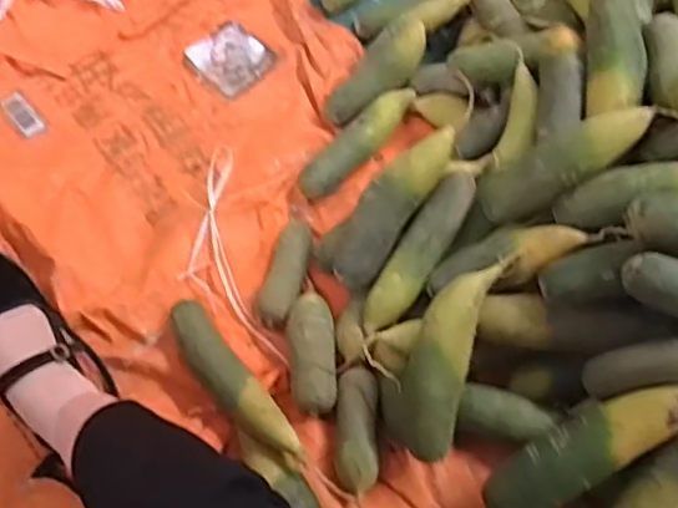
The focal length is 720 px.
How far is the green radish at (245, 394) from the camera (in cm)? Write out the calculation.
Edge pixels: (173, 307), (297, 468)
Physical size: about 23.1 cm
Apparent size = sqrt((297 - 173)^2 + (468 - 307)^2) = 203 px
Distance from the camera = focal length * physical size / apparent size = 720 * 23.1 / 203 = 81.9 cm
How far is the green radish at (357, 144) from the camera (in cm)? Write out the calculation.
Edge pixels: (303, 194), (413, 90)
Physical size: about 20.8 cm
Apparent size = sqrt((413 - 303)^2 + (194 - 90)^2) = 151 px
Distance from the camera = focal length * physical size / apparent size = 720 * 20.8 / 151 = 99.2 cm
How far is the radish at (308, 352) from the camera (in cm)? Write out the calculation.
Edge pixels: (309, 291), (316, 414)
Physical size: about 14.4 cm
Apparent size = sqrt((316 - 309)^2 + (414 - 291)^2) = 123 px
Distance from the camera = focal length * physical size / apparent size = 720 * 14.4 / 123 = 84.3 cm
